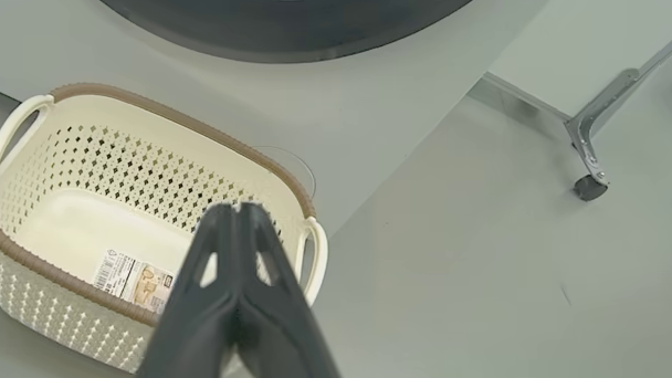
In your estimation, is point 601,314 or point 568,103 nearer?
point 601,314

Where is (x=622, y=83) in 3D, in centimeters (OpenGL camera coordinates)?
(59.0, 22.3, -121.9)

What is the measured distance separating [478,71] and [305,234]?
8.49 inches

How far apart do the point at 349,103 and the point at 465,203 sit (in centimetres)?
47.8

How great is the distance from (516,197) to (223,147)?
2.242 ft

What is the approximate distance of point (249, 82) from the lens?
52.5cm

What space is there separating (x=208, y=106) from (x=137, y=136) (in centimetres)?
8.0

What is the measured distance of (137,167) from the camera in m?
0.552

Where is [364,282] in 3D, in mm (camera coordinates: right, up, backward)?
(34, -118, -716)

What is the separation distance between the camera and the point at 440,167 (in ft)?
3.256

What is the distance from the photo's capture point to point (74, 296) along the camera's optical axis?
0.369 meters

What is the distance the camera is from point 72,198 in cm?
54.3

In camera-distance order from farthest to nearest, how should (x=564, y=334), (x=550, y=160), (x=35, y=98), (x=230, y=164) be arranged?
(x=550, y=160) → (x=564, y=334) → (x=230, y=164) → (x=35, y=98)

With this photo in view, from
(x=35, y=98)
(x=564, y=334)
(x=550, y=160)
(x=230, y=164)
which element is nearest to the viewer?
(x=35, y=98)

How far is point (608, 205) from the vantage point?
1247 mm

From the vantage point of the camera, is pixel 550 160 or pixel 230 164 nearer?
pixel 230 164

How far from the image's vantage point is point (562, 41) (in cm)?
115.2

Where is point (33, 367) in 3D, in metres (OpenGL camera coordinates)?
(-0.256, -0.155, -0.435)

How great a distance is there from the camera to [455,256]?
0.851m

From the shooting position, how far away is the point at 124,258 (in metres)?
0.539

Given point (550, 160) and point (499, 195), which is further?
point (550, 160)

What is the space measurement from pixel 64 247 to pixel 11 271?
0.140 m

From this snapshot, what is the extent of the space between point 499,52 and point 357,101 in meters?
0.131
